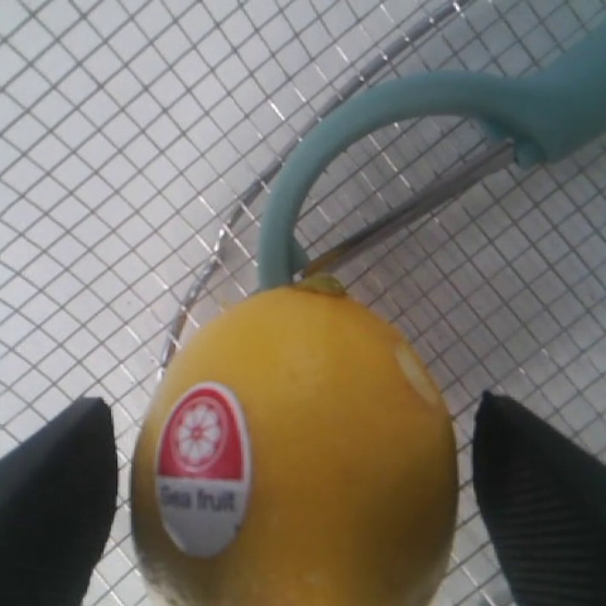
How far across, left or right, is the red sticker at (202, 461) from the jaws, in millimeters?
Left: 14mm
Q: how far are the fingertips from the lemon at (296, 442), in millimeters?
32mm
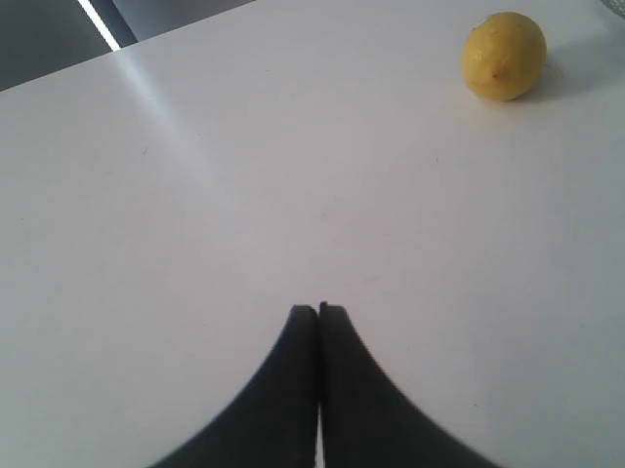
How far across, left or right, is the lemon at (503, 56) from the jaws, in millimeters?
Right: 125mm
